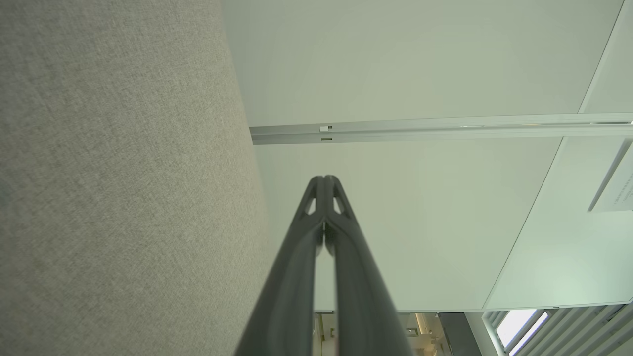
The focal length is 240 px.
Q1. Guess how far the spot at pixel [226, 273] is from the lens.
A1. Roughly 29.7 cm from the viewpoint.

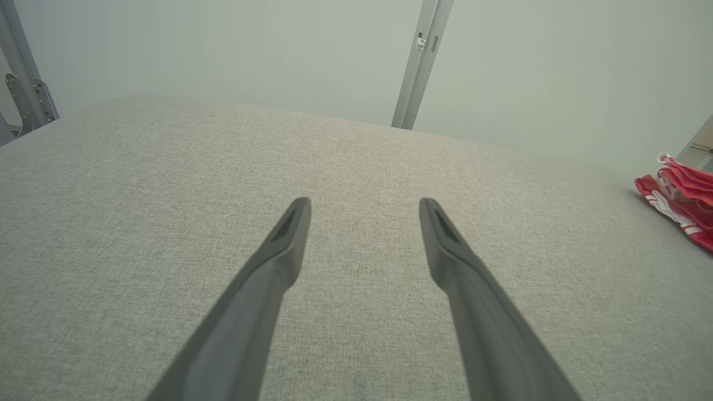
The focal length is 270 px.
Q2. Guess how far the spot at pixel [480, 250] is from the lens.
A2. Roughly 25.1 cm from the viewpoint.

